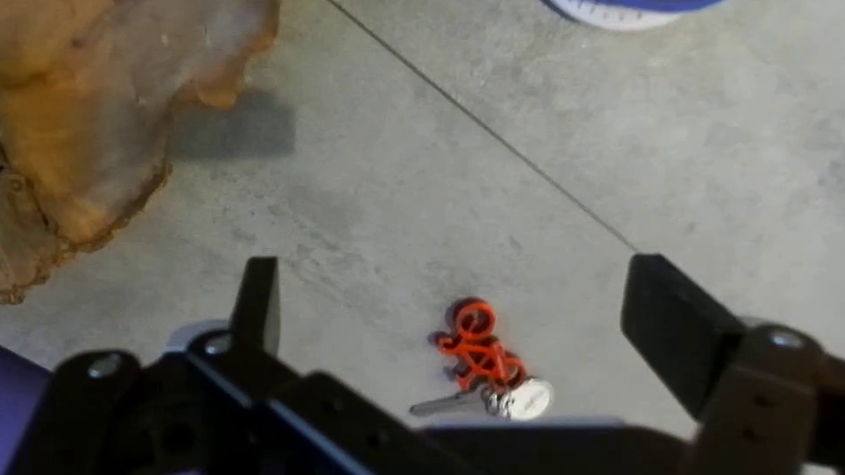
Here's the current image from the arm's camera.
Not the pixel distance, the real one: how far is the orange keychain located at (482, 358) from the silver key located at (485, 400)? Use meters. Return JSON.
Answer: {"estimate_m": 0.031}
